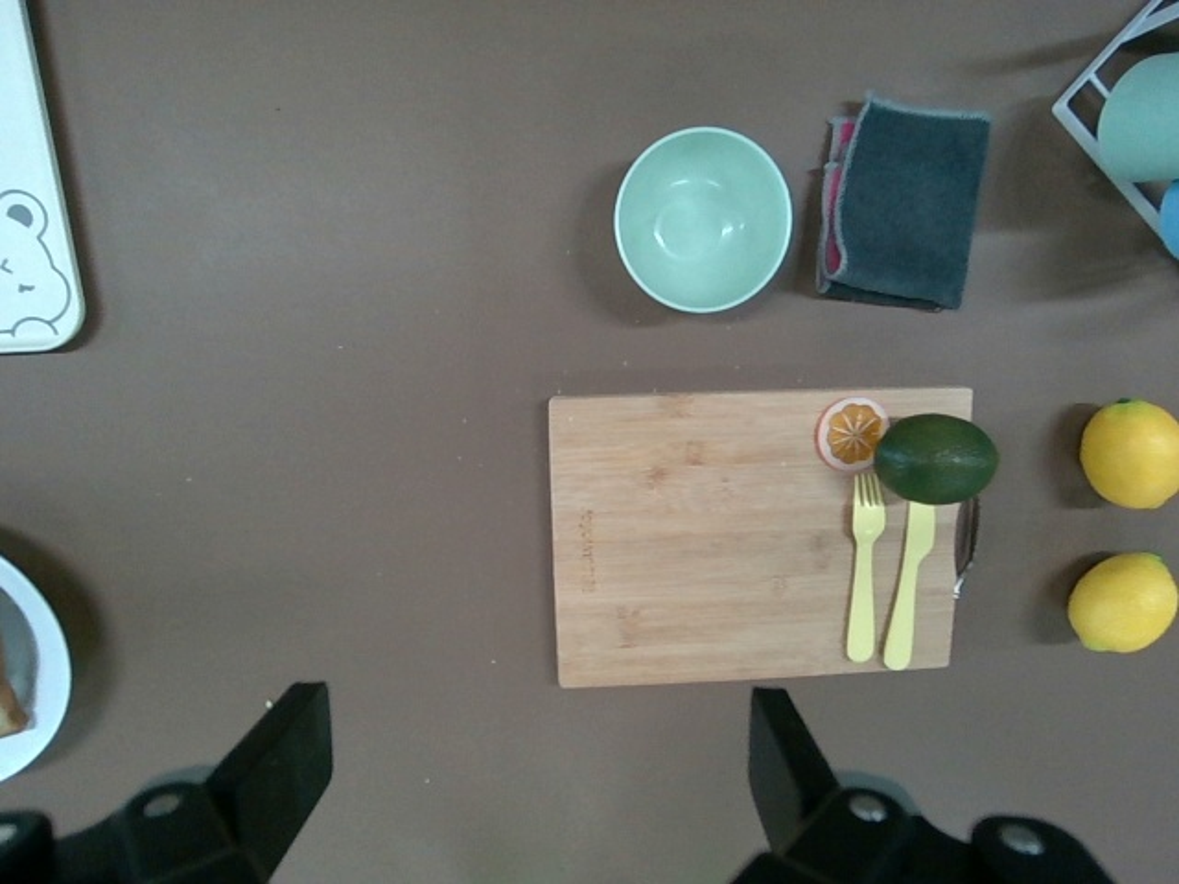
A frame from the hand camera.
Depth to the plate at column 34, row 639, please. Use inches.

Around 21.3 inches.

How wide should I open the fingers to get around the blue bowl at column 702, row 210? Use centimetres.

I'd say 11.9 centimetres.

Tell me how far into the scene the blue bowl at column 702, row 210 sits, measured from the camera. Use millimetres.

About 512 millimetres.

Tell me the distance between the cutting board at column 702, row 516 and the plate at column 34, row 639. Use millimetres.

Estimated: 522 millimetres.

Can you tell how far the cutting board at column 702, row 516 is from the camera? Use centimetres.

55.7 centimetres.

